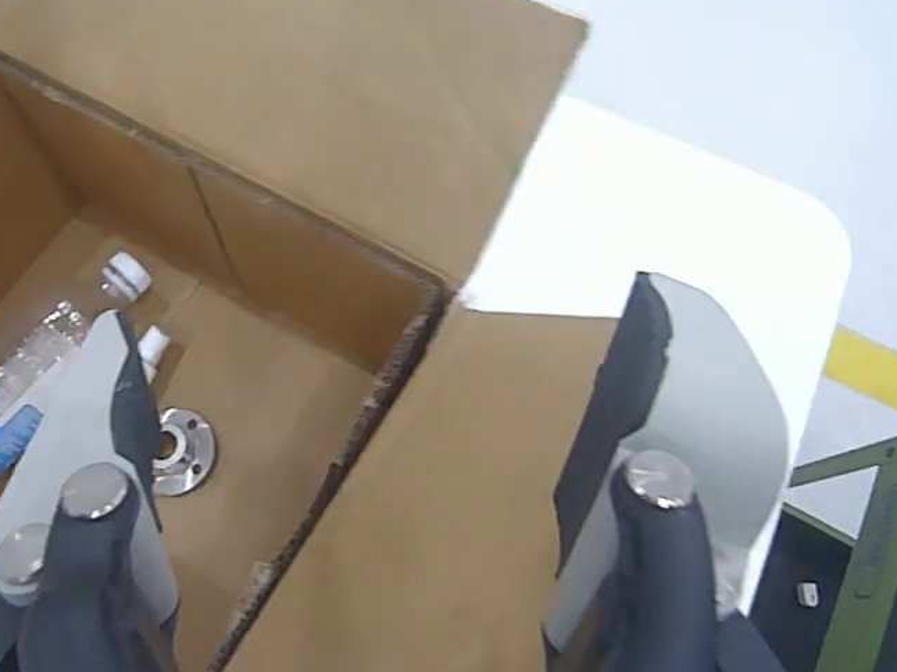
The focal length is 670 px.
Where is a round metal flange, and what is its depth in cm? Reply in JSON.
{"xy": [185, 456], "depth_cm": 41.6}
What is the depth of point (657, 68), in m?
1.313
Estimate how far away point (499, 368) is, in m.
0.263
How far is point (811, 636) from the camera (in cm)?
79.0
